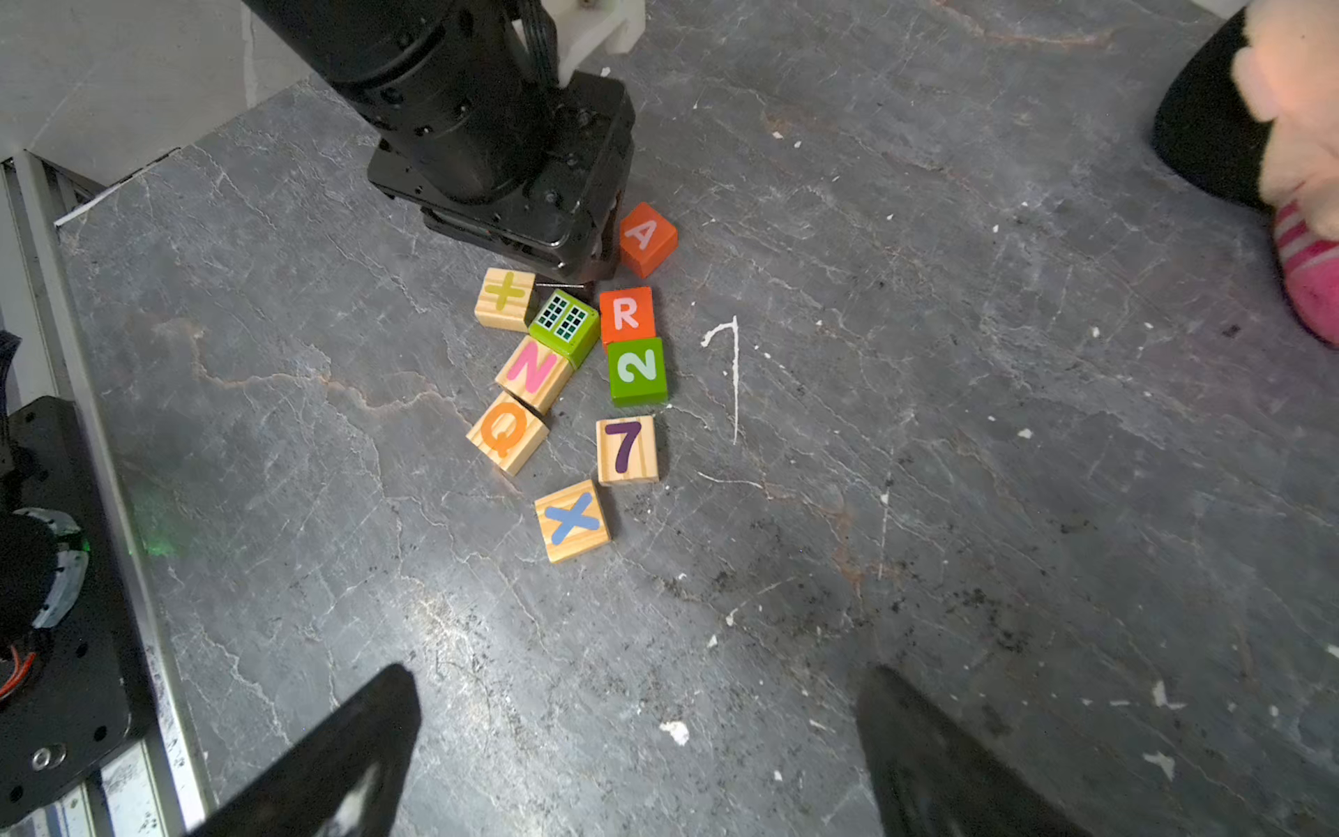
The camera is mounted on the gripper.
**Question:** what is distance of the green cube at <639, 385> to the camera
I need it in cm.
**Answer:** Around 24.1 cm.

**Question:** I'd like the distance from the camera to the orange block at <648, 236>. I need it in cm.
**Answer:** Around 26.7 cm.

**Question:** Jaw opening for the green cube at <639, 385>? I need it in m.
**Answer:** Around 0.029 m.

